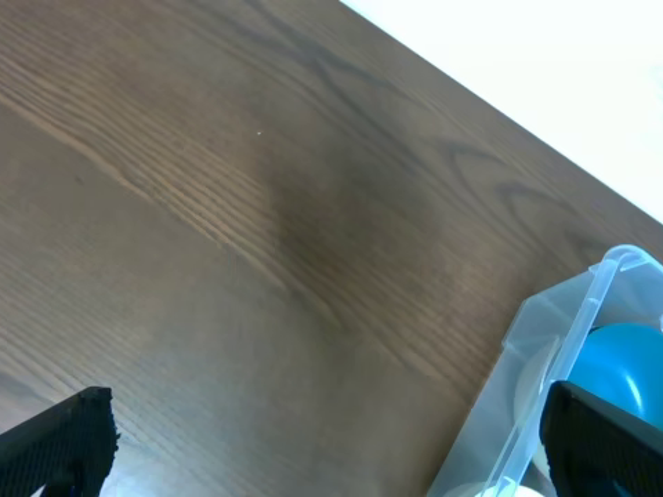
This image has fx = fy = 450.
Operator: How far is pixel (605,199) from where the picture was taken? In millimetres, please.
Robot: 584 millimetres.
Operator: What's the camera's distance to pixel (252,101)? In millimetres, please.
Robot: 494 millimetres.
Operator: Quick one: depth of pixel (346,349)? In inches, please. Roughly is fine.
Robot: 17 inches.
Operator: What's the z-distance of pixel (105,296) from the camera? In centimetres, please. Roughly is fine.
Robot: 40 centimetres.
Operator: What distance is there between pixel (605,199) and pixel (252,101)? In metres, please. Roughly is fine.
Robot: 0.46 metres.
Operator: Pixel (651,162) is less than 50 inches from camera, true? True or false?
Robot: True.
